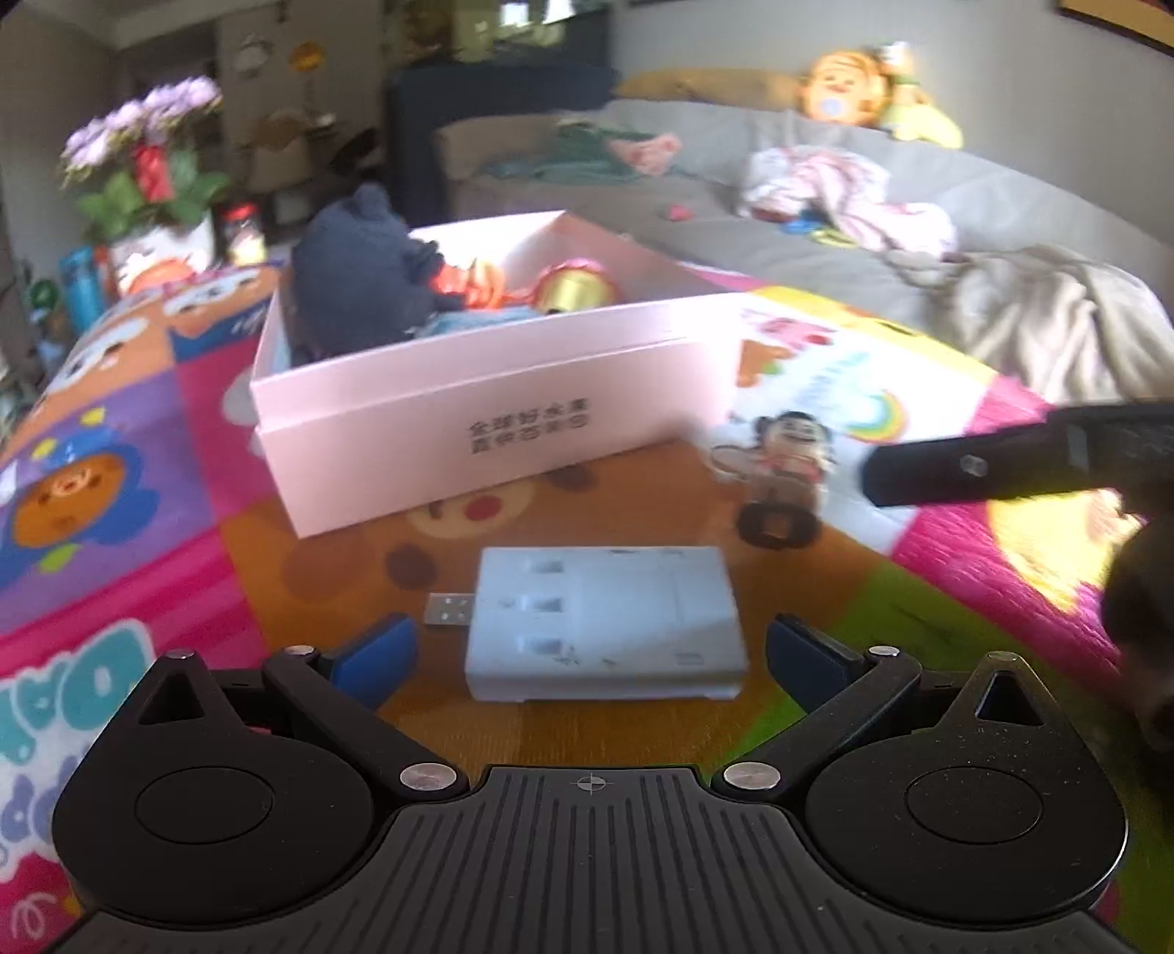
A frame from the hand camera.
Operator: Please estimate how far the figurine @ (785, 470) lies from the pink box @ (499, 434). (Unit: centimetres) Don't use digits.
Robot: Eleven centimetres
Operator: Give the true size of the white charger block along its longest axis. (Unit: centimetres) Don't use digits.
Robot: Eight centimetres
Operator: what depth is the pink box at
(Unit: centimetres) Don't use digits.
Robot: Twenty-one centimetres
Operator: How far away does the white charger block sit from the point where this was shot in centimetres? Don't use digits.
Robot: Fourteen centimetres
